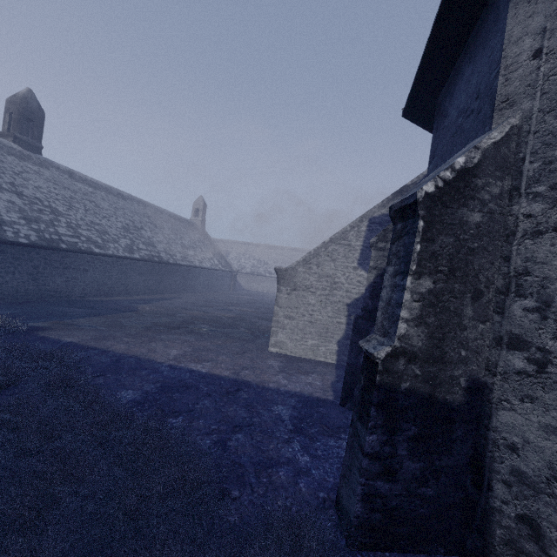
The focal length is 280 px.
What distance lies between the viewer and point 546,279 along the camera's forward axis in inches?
113

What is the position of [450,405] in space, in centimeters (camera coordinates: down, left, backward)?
(145, -197, -320)

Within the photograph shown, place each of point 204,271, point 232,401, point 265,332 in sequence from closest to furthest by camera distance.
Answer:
point 232,401 → point 265,332 → point 204,271

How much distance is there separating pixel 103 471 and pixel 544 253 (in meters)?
5.40

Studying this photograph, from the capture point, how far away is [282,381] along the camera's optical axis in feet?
26.0

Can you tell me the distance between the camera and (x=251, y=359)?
9617 millimetres

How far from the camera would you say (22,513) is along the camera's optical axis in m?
2.71

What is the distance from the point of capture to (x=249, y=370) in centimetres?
846

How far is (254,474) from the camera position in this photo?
13.4 ft

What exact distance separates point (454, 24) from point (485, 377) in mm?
5328

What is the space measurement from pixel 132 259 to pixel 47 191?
6.35m

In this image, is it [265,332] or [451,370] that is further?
[265,332]

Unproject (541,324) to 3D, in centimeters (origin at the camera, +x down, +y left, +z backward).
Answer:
(47, -272, -288)

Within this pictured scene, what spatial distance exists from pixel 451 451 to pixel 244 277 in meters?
46.9

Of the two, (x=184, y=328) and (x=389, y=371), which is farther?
(x=184, y=328)

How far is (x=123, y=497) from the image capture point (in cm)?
299

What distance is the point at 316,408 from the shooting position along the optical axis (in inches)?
257

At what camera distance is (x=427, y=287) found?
3146mm

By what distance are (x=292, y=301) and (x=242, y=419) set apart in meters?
5.66

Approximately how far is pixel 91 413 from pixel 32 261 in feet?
45.1

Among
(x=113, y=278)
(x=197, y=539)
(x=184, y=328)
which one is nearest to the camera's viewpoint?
(x=197, y=539)

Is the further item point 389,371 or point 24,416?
point 24,416

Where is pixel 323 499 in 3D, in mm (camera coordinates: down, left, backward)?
(3020, -611, -3797)
